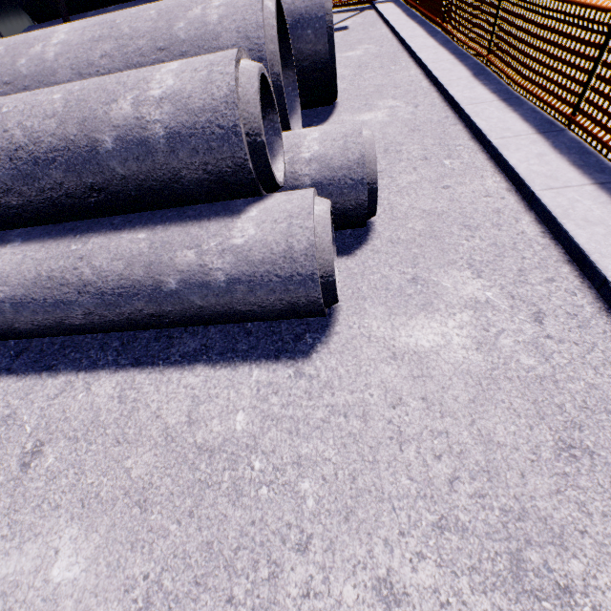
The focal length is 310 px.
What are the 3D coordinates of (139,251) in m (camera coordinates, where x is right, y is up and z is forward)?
(-1.23, 0.40, 2.27)

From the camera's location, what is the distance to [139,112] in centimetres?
202

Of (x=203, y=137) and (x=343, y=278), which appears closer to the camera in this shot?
(x=203, y=137)

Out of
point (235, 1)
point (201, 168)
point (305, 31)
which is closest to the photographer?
point (201, 168)

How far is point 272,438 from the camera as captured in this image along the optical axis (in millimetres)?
2109

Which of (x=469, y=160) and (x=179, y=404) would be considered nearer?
(x=179, y=404)

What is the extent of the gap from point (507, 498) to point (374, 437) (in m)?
0.76

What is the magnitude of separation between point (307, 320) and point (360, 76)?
274 inches

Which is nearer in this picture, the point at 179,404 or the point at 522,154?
the point at 179,404

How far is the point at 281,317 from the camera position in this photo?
8.24 feet

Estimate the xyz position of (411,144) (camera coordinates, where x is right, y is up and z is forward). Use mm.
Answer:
(1572, 2376, 4512)

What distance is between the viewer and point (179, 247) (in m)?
2.23

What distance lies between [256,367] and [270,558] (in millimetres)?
1221

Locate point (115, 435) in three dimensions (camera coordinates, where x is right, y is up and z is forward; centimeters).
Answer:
(-143, -98, 231)

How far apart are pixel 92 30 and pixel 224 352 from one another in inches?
161

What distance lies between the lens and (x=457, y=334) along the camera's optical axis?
239 centimetres

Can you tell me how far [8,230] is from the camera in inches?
106

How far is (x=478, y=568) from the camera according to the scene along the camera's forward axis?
1.54 m

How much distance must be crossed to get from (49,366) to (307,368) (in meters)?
2.46

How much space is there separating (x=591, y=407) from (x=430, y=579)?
143 centimetres

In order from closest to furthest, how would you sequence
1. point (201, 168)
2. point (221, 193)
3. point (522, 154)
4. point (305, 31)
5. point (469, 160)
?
point (201, 168) < point (221, 193) < point (522, 154) < point (469, 160) < point (305, 31)

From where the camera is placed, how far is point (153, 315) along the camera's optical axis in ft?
8.07

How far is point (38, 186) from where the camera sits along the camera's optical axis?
229 cm
